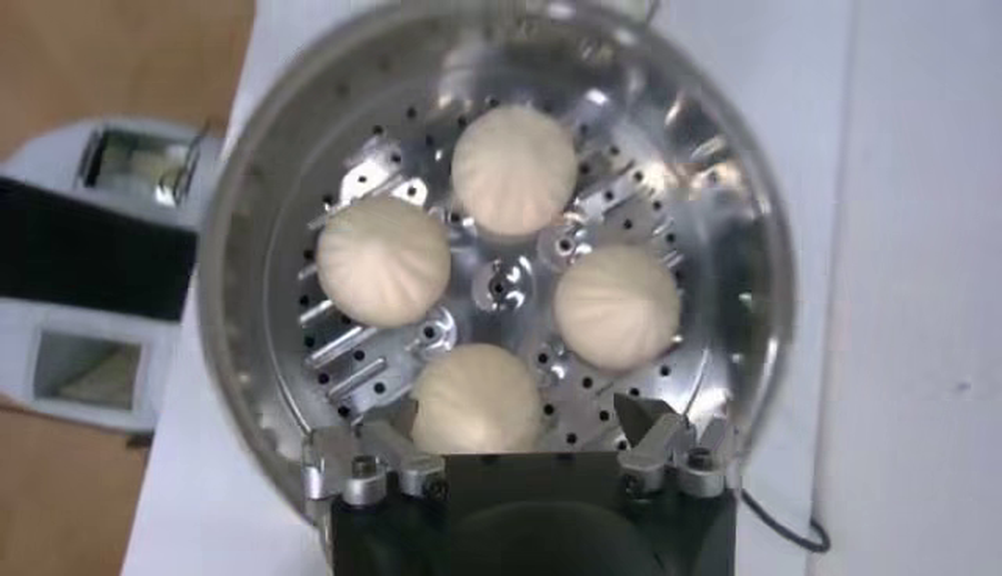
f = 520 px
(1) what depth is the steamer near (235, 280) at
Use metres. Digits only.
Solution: 0.266
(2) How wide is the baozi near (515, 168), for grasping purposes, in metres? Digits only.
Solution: 0.073
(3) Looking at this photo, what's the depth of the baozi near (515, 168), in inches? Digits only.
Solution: 11.3
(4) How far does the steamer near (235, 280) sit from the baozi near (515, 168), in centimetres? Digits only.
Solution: 16.0
